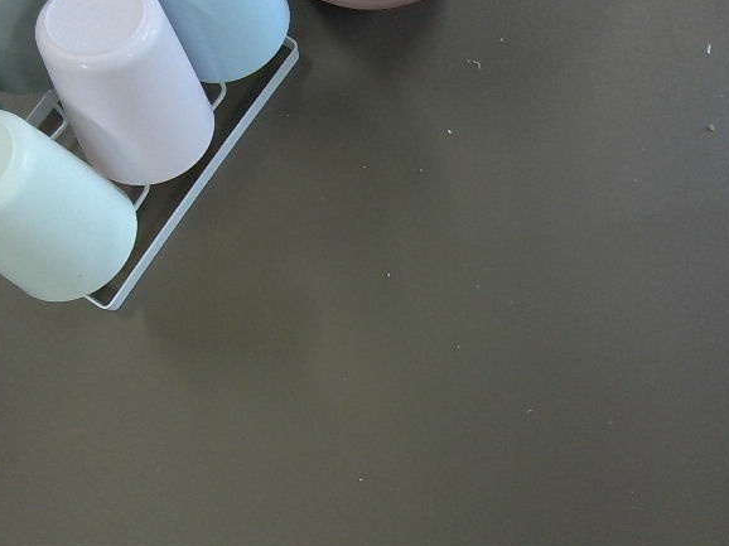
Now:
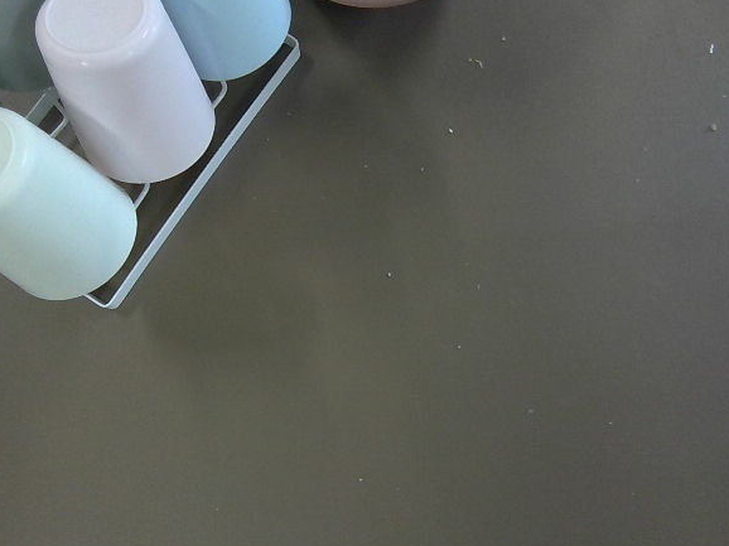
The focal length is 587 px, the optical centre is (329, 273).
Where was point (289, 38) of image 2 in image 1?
[288, 40]
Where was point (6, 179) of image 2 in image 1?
[7, 181]
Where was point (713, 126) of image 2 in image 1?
[711, 126]
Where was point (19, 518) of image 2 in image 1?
[20, 519]
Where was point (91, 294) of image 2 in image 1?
[91, 295]
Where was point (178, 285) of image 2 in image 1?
[178, 286]
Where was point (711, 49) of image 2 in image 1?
[709, 50]
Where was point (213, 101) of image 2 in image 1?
[213, 103]
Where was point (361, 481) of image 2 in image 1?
[361, 481]
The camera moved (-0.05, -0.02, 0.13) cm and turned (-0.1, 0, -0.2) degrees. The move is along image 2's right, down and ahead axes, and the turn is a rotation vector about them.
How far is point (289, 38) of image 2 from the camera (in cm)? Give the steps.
Match in image 1: (288, 40)
Lens distortion: small
Without the rotation = (288, 40) rotated by (0.1, 0, 0.2) degrees = (289, 39)
Parallax in y = 39 - 38 = 1 px, too small to triangulate
Estimated depth ≈ 41.4 cm
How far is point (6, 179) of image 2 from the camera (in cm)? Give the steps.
Match in image 1: (7, 181)
Lens distortion: small
Without the rotation = (7, 181) rotated by (0.1, 0, 0.2) degrees = (7, 179)
Parallax in x = 7 - 6 = 1 px, too small to triangulate
Estimated depth ≈ 24.6 cm
